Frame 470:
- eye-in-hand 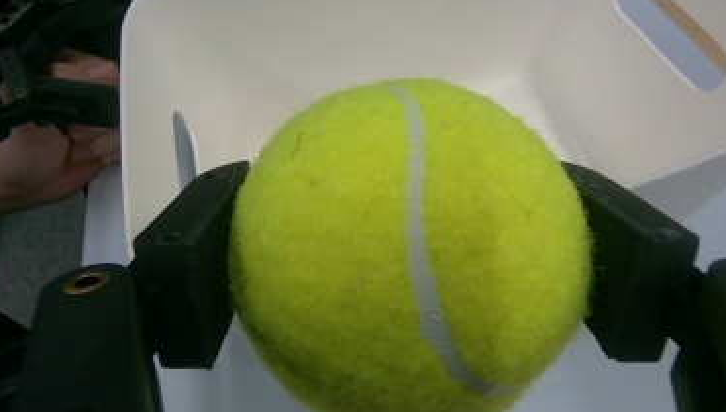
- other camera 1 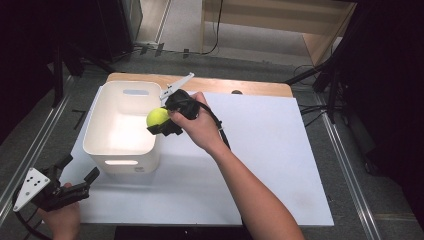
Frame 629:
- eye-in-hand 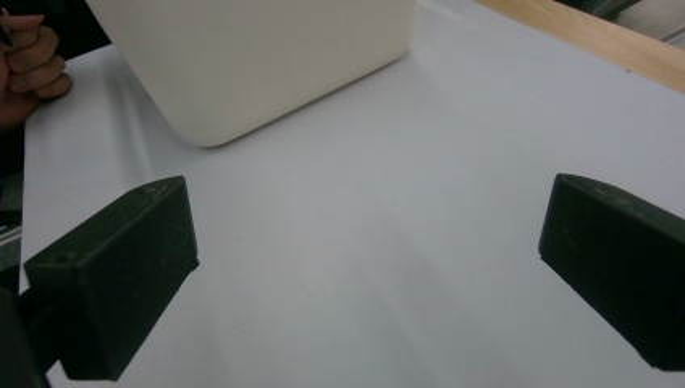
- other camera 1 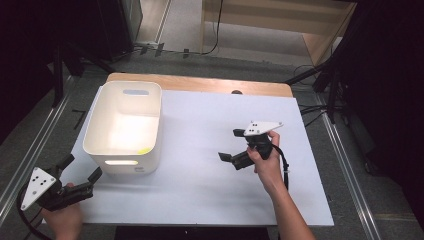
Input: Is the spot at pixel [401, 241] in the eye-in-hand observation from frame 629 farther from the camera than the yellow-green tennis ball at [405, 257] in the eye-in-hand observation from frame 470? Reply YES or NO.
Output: YES
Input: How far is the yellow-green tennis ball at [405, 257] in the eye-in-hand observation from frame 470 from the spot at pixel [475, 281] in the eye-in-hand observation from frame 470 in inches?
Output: 0.4 inches
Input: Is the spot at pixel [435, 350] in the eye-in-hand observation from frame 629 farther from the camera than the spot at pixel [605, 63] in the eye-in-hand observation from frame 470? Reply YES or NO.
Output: NO
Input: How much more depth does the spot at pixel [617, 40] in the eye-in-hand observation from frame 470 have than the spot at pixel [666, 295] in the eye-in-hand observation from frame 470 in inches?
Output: 6.9 inches
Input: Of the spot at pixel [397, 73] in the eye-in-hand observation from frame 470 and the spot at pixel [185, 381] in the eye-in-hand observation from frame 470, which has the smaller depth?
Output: the spot at pixel [185, 381] in the eye-in-hand observation from frame 470
